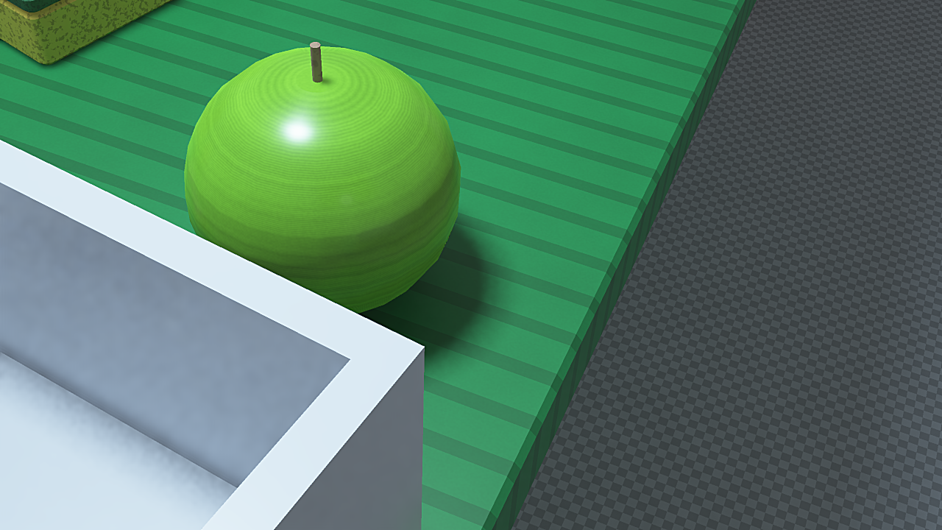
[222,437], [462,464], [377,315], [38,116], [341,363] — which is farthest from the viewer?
[38,116]

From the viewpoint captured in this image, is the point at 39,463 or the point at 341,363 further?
the point at 39,463

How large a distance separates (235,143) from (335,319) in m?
0.077

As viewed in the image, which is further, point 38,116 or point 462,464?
point 38,116

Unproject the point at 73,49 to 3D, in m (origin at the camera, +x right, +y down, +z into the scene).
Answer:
(-0.139, -0.075, 0.385)

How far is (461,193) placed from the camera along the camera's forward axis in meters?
0.345

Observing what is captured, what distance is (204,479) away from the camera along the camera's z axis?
10.43 inches

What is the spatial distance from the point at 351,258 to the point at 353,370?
0.072 m

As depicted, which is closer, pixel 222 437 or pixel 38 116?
pixel 222 437

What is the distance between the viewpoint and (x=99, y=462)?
26.7 centimetres

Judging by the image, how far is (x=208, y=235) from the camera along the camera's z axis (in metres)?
0.275

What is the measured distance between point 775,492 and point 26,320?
3.392 ft

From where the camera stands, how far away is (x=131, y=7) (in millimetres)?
397

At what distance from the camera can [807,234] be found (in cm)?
146.2

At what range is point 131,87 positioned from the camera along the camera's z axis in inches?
14.80

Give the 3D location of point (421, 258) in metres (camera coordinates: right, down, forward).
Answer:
(-0.013, -0.002, 0.281)

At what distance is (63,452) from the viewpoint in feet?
0.881

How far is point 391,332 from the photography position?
0.673 feet

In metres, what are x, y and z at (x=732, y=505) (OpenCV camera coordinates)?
(0.277, 0.254, 1.164)

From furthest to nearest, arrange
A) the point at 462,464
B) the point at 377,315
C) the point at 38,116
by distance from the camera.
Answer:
the point at 38,116 > the point at 377,315 > the point at 462,464

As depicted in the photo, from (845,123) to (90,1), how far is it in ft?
4.706

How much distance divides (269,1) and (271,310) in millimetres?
238

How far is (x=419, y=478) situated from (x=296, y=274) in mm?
65
